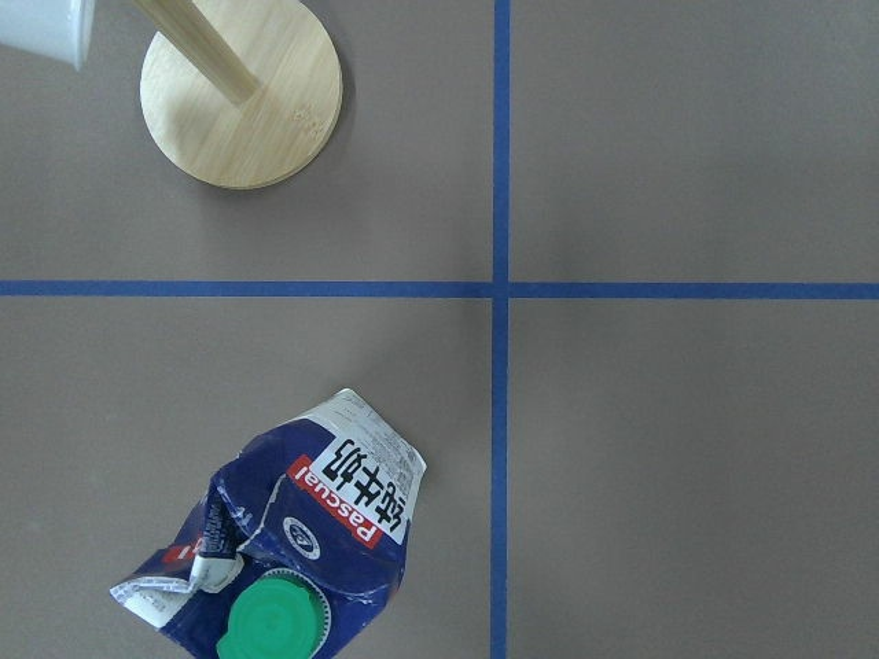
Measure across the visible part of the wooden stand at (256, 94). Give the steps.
Physical span ≈ 12.6 cm
Edge pixels: (140, 94), (341, 94)
Span in the image = 341 − 140 = 201 px
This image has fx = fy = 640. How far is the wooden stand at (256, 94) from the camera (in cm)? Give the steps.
Depth = focal length × physical span ÷ span in the image = 640 × 12.6 ÷ 201 = 40.1 cm
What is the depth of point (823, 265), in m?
0.390
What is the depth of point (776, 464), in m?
0.392
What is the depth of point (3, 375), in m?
0.415
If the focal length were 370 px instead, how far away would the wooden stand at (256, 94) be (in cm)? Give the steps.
Depth = focal length × physical span ÷ span in the image = 370 × 12.6 ÷ 201 = 23.2 cm
